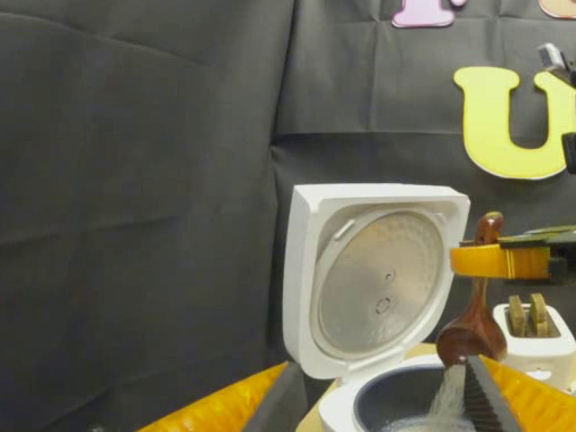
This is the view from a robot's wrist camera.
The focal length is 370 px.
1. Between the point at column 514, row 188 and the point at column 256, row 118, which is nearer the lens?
the point at column 514, row 188
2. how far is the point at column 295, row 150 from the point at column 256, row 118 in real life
They're about 0.164 metres apart.
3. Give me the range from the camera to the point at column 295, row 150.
Maybe 1.076 metres.
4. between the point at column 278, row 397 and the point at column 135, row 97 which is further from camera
The point at column 135, row 97 is further away.
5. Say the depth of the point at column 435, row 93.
0.896 metres, roughly.
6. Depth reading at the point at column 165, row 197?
0.798 metres or so.
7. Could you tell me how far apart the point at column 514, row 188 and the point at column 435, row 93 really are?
Roughly 0.371 metres in a straight line.
